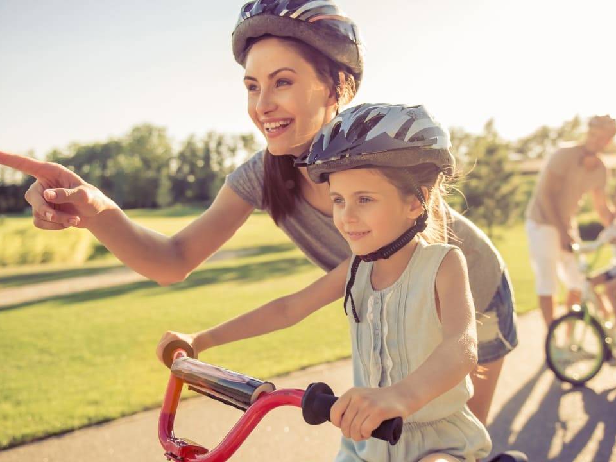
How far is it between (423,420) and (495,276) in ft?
2.68

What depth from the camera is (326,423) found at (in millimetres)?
4604

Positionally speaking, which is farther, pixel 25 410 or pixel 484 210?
pixel 484 210

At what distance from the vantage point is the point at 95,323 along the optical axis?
31.8ft

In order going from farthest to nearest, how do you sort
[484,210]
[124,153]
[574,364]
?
[124,153]
[484,210]
[574,364]

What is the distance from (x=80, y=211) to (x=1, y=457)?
3058 millimetres

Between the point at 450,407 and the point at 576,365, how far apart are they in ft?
14.7

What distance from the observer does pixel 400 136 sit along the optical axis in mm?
1962

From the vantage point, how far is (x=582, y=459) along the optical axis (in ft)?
13.9

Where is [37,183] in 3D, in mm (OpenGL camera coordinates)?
(-840, 149, -1942)

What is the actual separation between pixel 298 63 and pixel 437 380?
4.29 feet

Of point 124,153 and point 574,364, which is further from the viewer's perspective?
point 124,153

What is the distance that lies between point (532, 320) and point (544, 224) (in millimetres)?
2402

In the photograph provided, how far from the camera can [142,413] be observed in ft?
16.7

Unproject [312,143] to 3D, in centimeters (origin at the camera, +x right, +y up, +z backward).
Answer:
(2, 33, -231)

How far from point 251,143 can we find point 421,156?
47.5 meters

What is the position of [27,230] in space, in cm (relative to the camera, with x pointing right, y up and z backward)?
(-1092, 1, -2435)

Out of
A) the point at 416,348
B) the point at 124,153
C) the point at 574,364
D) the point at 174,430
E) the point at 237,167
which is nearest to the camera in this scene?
the point at 416,348

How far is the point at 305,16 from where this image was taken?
2.30 meters

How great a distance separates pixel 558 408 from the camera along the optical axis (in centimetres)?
518

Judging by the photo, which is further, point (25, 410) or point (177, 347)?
point (25, 410)

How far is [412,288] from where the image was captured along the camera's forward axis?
206 cm

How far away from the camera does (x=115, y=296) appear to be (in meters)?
12.7
